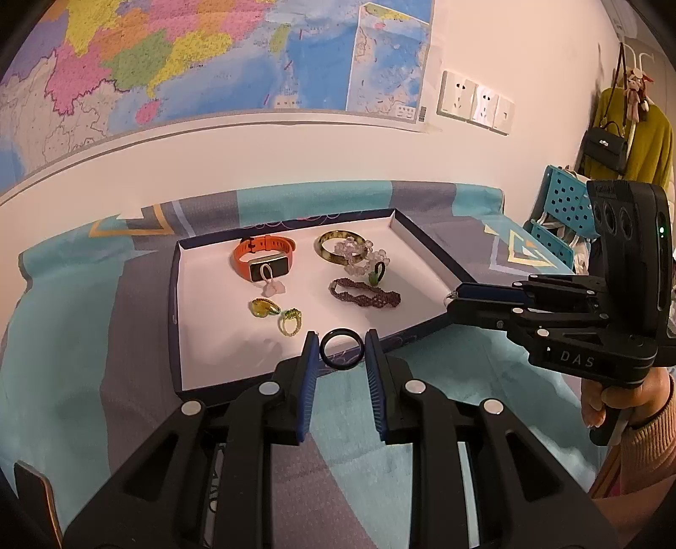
Query: Quick one: how much further out is the spot at (538, 206) than the spot at (450, 176)? Answer in cm.
Result: ~22.9 cm
Query: What's farther from the viewpoint: the spot at (306, 262) or the spot at (245, 221)?
Result: the spot at (245, 221)
Query: Find the real distance, not the image one, between the spot at (200, 117) and the spot at (450, 176). Answer in cm.
Result: ~46.9 cm
Query: What is the distance between the camera and the spot at (200, 117)? Answer in cm.
Result: ~25.2 cm
Query: Measure the spot at (539, 165) to the spot at (306, 262), straight line. Answer in cm.
Result: ~80.7 cm
Query: Please tell me the depth of the spot at (344, 237) as seen from the camera. Answer in cm.
Result: ~33.2 cm
